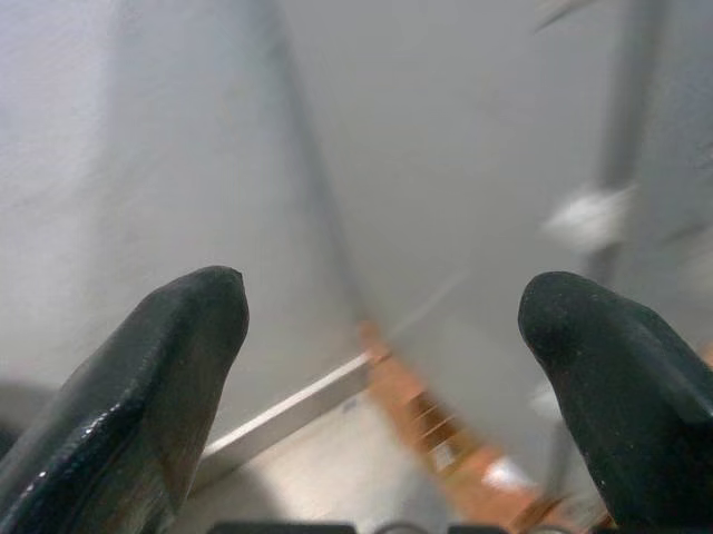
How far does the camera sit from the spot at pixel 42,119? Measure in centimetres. 52.8 cm
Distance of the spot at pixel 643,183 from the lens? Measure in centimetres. 23.2 cm
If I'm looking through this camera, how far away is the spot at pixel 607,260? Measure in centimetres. 26.0 cm
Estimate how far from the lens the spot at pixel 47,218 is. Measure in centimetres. 58.0 cm
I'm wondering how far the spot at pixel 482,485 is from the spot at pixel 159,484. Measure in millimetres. 661 mm
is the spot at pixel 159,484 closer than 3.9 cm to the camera no
